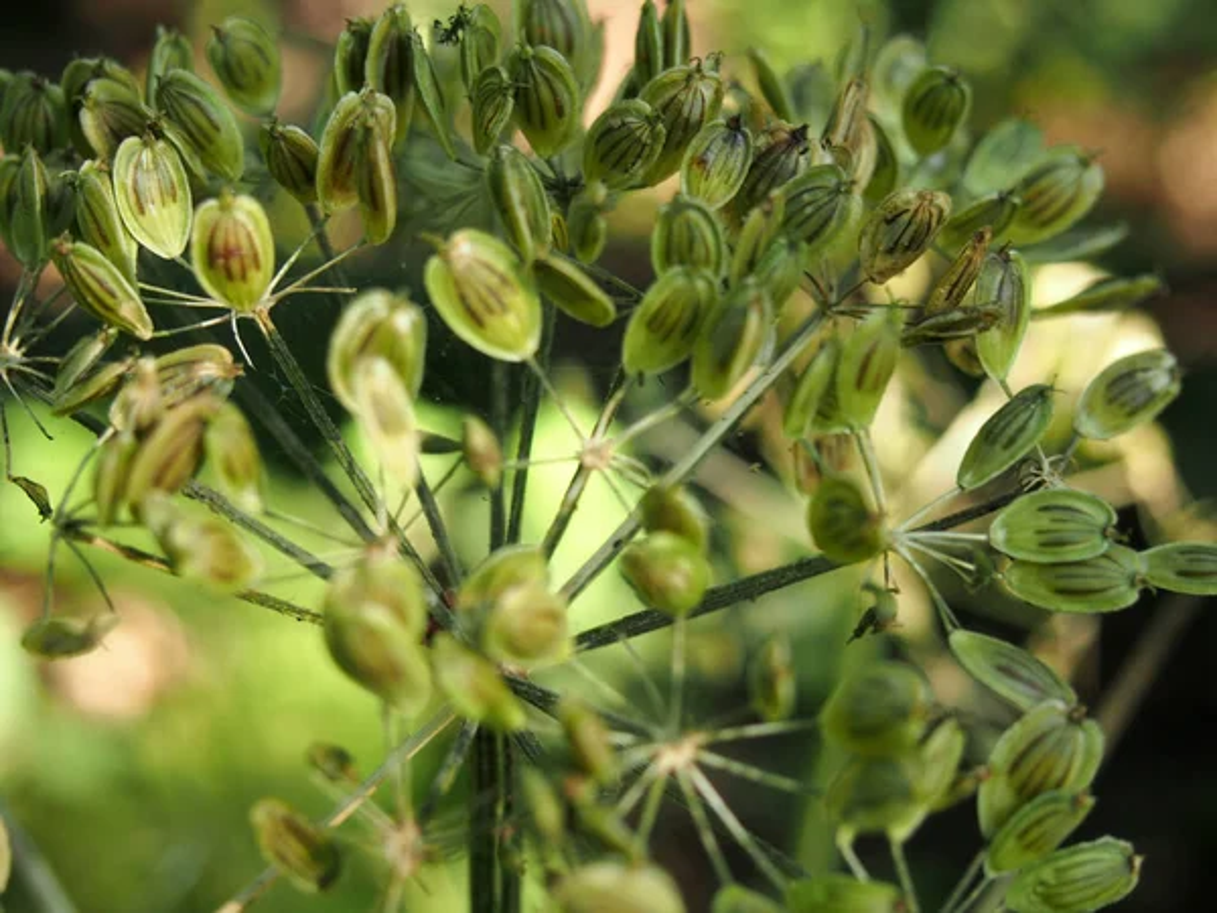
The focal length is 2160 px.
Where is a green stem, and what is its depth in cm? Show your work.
Location: (696, 455)
Endpoints: (566, 597), (822, 313)
Size in the image = sqrt((822 - 566)**2 + (597 - 313)**2) = 382 px
Real size ~ 2.6 cm
Distance = focal length * real size / size in the image = 2160 * 2.6 / 382 = 14.7 cm
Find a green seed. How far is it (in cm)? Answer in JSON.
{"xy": [1007, 437], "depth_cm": 15.0}
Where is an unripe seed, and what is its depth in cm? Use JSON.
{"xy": [1009, 670], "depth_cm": 14.7}
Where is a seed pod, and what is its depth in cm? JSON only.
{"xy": [1080, 583], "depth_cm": 14.8}
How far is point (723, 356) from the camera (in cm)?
13.9
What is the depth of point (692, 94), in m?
0.154
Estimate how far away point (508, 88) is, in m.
0.153
